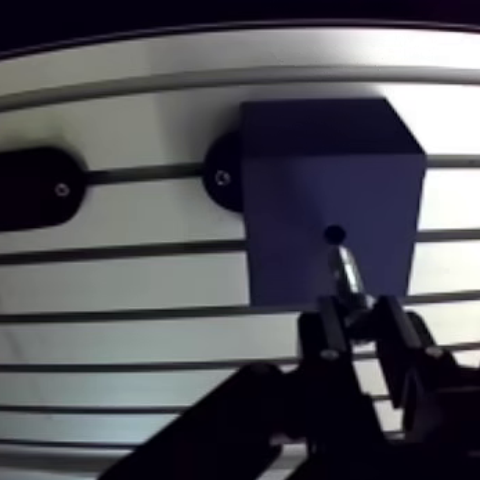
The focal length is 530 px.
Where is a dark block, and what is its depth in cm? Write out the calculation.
Location: (334, 158)
Endpoints: (245, 203), (418, 200)
Apparent span = sqrt((418 - 245)**2 + (203 - 200)**2) = 173 px
Physical span ~ 7.2 cm
Depth = focal length * physical span / apparent span = 530 * 7.2 / 173 = 22.1 cm
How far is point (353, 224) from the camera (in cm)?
22.0
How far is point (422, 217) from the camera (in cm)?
30.2
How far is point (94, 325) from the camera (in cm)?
34.3
